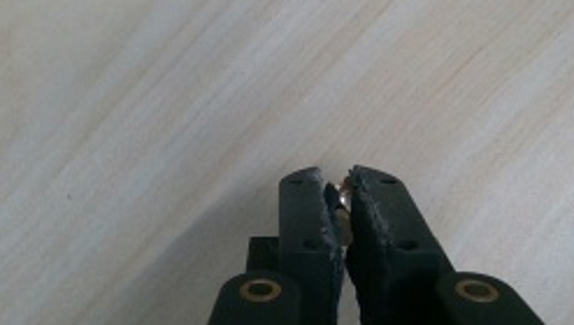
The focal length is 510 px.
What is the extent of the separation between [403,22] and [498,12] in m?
0.026

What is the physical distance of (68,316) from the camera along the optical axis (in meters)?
0.112

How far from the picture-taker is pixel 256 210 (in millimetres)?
119

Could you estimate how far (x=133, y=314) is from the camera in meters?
0.113

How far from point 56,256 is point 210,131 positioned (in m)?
0.045

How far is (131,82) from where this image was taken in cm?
12.4

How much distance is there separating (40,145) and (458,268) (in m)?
0.103

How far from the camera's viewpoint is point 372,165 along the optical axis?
0.123 metres

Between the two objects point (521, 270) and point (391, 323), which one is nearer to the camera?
point (391, 323)

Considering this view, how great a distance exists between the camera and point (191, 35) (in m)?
0.128

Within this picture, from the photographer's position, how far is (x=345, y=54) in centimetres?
12.8

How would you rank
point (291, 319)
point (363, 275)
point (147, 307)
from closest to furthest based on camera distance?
point (291, 319), point (363, 275), point (147, 307)

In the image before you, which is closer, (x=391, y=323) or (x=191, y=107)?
(x=391, y=323)

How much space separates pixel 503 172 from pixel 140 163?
0.289 feet

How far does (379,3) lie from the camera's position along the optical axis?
13.2 centimetres

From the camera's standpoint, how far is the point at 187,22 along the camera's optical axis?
128 millimetres

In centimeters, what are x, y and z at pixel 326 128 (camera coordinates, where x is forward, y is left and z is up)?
(12.4, -1.0, 0.8)

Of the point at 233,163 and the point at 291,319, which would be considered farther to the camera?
the point at 233,163

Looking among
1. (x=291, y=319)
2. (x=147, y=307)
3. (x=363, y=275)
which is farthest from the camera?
(x=147, y=307)

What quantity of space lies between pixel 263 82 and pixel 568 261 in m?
0.086

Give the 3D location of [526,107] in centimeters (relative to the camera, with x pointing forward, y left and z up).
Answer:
(12.8, -6.1, 1.4)

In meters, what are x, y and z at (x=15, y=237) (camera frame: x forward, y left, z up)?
(0.115, 0.062, -0.017)

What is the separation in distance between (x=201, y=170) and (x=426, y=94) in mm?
59
